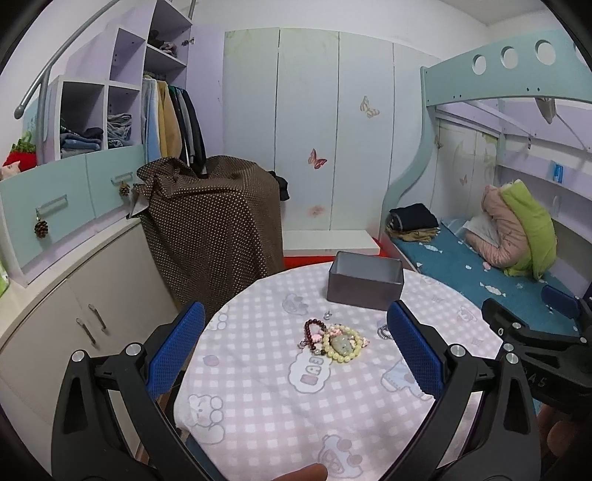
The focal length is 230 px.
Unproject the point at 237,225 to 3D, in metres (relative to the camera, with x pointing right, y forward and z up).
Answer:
(-0.203, 0.768, 0.044)

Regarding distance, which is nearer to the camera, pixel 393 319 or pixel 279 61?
pixel 393 319

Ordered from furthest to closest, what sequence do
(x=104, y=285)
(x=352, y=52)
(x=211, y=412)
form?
(x=352, y=52), (x=104, y=285), (x=211, y=412)

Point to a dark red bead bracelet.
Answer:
(314, 335)

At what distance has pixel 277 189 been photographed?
1.128m

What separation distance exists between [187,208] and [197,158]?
58.2 centimetres

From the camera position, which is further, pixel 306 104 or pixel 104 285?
pixel 306 104

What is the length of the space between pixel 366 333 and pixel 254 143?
1.346 meters

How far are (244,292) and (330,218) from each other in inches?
47.68

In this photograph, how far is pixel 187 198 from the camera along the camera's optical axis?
2.493ft

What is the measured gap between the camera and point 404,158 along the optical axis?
4.631ft

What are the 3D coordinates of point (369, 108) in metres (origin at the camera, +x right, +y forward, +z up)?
(0.487, 1.282, 0.863)

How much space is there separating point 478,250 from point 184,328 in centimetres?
163.2

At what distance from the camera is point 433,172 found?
143.6 cm

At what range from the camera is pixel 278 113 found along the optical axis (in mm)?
1299

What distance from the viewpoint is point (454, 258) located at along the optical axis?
3.682ft

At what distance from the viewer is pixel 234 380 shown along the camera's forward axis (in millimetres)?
268

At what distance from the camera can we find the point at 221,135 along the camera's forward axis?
1.298 metres

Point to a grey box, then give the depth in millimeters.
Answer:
(365, 280), 395 millimeters
